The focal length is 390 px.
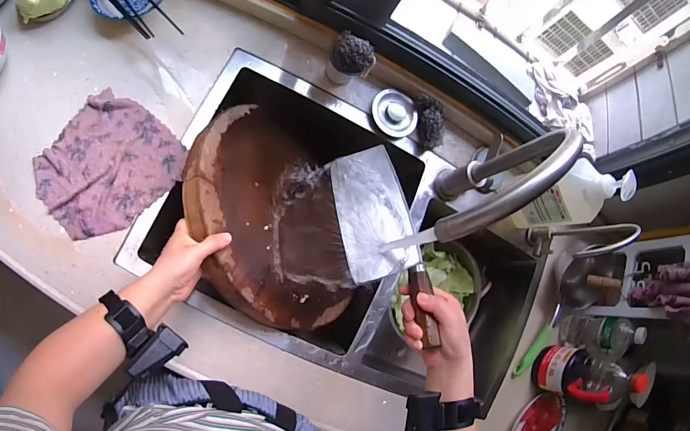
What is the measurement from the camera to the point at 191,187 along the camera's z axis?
47.0cm

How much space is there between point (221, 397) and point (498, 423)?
0.57m

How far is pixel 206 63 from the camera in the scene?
0.58 m

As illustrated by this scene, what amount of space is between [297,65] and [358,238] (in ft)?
1.07

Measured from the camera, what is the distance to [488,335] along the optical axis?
2.646ft

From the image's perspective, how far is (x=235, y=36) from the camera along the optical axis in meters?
0.59

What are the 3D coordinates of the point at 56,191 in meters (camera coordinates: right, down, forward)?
(-0.434, -0.028, 0.468)

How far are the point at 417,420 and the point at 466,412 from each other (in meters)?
0.06

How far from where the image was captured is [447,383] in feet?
1.38

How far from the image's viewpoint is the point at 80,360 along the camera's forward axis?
29.4cm

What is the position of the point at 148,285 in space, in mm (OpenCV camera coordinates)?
(-217, 85, 394)

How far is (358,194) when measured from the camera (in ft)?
1.73

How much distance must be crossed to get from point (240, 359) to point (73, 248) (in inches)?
12.11

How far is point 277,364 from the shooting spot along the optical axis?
55.2cm

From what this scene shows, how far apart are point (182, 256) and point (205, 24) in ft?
1.34

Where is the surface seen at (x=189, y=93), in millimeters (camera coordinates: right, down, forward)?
(-249, -199, 569)

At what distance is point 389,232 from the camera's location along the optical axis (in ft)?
1.65
